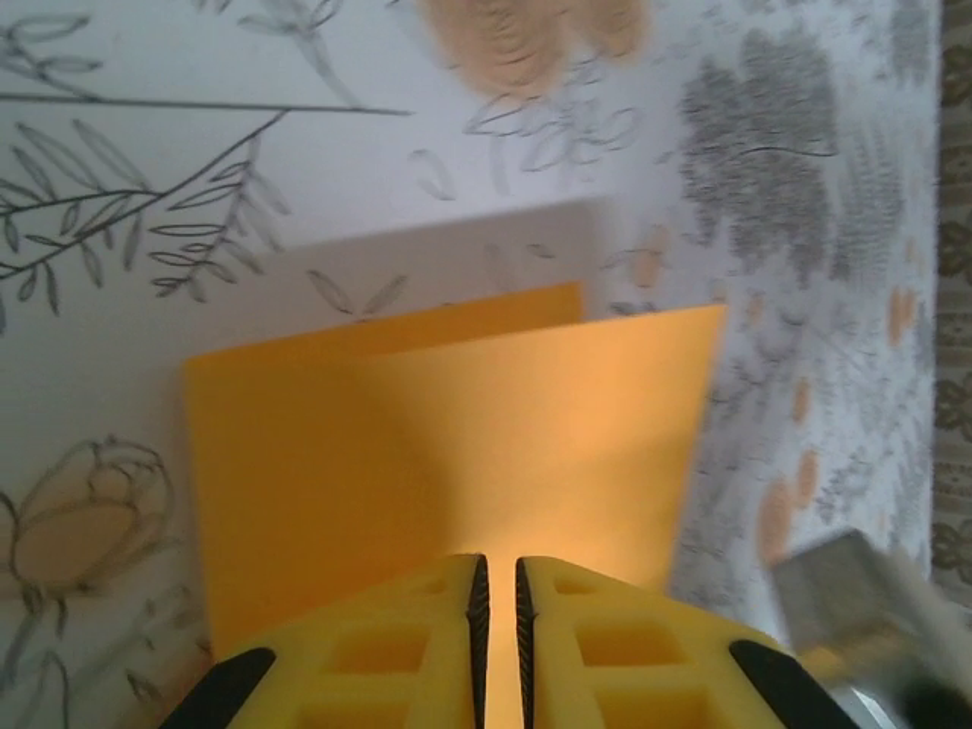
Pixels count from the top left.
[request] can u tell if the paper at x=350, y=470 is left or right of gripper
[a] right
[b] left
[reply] b
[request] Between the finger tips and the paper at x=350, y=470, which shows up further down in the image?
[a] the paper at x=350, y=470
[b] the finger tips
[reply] b
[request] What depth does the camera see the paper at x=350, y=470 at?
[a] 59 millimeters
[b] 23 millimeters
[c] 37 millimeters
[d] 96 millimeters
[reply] d
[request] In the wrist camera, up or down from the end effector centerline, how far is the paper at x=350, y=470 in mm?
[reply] Up by 15 millimeters
